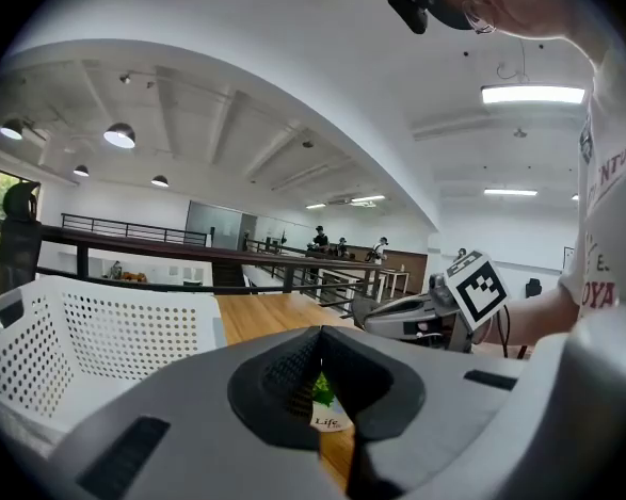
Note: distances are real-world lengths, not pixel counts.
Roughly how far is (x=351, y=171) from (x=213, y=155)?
14.819ft

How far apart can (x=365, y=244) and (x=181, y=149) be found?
7.364 metres

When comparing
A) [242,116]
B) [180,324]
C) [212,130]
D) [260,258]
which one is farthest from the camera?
[212,130]

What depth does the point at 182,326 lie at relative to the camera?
0.220 meters

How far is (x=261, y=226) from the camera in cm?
597.8

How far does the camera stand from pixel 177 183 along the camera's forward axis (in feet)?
15.207

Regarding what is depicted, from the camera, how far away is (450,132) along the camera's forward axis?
5.983 feet

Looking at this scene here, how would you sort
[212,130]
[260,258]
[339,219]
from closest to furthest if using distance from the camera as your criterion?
[260,258] < [212,130] < [339,219]

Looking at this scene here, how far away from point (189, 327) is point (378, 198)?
16.967ft

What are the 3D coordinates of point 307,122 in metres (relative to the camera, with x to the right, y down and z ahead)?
(-0.052, -1.091, 1.161)

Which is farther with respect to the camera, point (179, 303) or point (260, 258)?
point (260, 258)

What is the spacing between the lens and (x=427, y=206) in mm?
2910

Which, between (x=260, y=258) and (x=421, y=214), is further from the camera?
(x=421, y=214)

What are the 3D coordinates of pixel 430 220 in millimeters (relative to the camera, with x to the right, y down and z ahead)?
(2642, -677, 3115)

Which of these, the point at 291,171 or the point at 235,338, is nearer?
the point at 235,338

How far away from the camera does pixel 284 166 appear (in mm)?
4810

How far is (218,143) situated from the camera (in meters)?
3.791

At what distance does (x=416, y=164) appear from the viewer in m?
2.500

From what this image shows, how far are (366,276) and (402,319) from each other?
1.930 meters

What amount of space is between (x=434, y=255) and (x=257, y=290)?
495.1cm

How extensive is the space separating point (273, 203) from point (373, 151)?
5.461m

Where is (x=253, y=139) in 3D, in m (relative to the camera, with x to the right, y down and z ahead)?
(-1.616, -2.969, 3.694)

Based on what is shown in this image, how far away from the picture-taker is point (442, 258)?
387.9 cm
